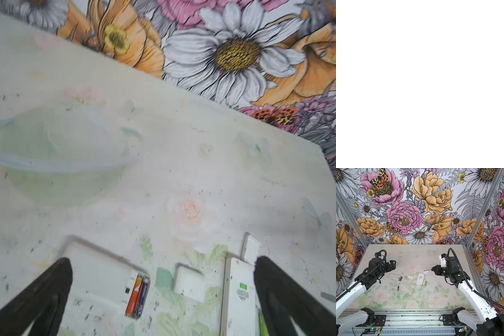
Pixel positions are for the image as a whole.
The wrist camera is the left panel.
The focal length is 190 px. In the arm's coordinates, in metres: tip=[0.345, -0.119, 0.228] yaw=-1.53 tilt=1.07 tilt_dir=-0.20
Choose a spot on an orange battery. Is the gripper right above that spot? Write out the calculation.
Orange battery: pixel (133, 297)
Going straight down, the gripper lands at: (103, 281)
Error right in the picture ≈ 0.043 m
Error up in the picture ≈ -0.019 m
Picture right, in the arm's axes = (cos(yaw), sin(yaw)) = (cos(-1.53), sin(-1.53)) = (0.041, -0.999)
Picture up, in the arm's axes = (-sin(yaw), cos(yaw)) = (0.999, 0.041)
Move = error right · picture right + error up · picture up = 0.043 · (0.041, -0.999) + (-0.019) · (0.999, 0.041) = (-0.017, -0.044) m
Target = tip + move = (0.345, -0.119) + (-0.017, -0.044) = (0.328, -0.163) m
Length of the move = √((-0.017)² + (-0.044)²) = 0.047 m
Lined up (within 0.02 m)? 0.047 ≥ 0.02, so no
